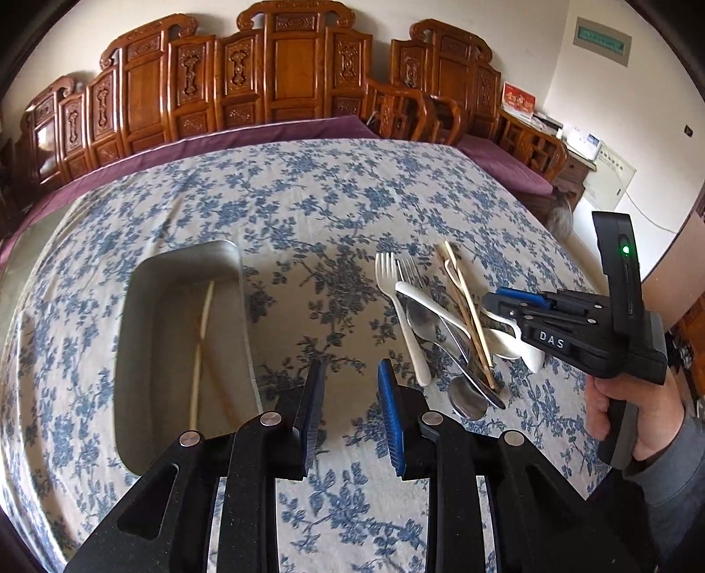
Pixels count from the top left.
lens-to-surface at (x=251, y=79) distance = 817 mm
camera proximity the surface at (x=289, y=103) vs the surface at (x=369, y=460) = the surface at (x=369, y=460)
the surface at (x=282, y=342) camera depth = 245 mm
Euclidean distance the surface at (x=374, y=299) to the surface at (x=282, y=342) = 106 mm
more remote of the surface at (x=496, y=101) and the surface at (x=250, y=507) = the surface at (x=496, y=101)
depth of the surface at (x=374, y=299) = 287 mm
